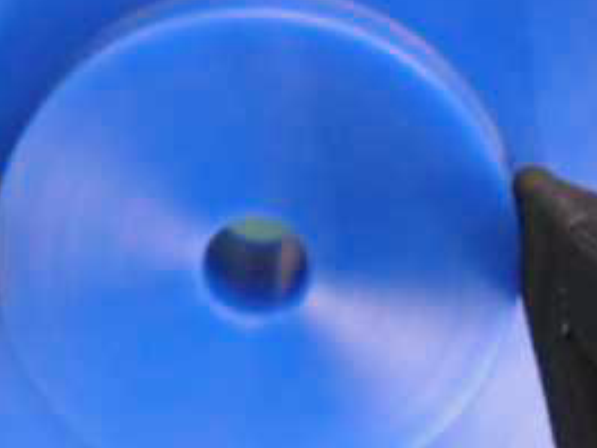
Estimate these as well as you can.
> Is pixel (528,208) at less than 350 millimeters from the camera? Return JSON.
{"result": true}
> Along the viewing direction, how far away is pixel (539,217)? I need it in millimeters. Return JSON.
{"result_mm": 145}
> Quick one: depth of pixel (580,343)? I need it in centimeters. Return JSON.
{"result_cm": 13.5}
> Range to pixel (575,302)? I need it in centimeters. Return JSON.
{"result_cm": 13.4}
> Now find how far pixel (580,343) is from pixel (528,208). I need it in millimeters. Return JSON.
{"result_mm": 20}
